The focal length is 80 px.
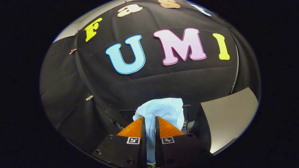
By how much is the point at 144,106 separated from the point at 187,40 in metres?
0.573

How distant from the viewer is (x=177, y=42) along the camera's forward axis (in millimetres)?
432

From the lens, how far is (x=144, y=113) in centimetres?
14.4

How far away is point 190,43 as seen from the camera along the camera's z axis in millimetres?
416

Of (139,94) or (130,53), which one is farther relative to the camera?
(139,94)

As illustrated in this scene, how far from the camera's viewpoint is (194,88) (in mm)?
591

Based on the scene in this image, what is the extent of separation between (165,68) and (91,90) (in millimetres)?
852

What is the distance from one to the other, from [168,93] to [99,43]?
815 millimetres

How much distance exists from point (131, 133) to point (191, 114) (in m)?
0.897

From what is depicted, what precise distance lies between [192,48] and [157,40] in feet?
0.876

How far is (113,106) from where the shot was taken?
0.810 meters

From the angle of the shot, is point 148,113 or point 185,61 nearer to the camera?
point 148,113

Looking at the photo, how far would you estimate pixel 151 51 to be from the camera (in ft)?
1.600

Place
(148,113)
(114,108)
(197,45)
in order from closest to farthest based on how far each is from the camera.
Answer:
1. (148,113)
2. (197,45)
3. (114,108)

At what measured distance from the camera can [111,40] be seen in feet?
1.451

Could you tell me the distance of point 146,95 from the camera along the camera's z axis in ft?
2.201

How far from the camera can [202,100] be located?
2.106 feet

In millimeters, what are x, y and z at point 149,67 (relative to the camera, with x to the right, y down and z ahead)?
(-13, -171, 546)

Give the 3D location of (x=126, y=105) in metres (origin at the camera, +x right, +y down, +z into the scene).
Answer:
(-0.271, 0.221, 0.768)

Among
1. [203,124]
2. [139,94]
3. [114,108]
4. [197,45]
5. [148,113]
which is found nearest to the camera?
[148,113]

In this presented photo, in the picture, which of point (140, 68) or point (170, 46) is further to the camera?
point (140, 68)

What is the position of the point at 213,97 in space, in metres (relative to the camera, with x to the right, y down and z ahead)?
(0.669, 0.130, 0.615)

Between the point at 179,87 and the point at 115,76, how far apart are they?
55.4cm
